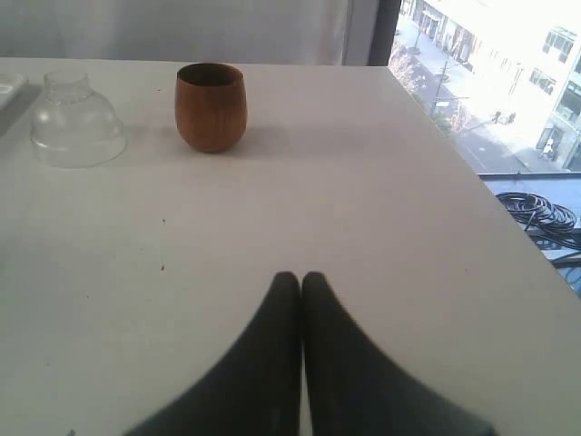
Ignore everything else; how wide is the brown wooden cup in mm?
73

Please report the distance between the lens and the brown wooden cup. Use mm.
443

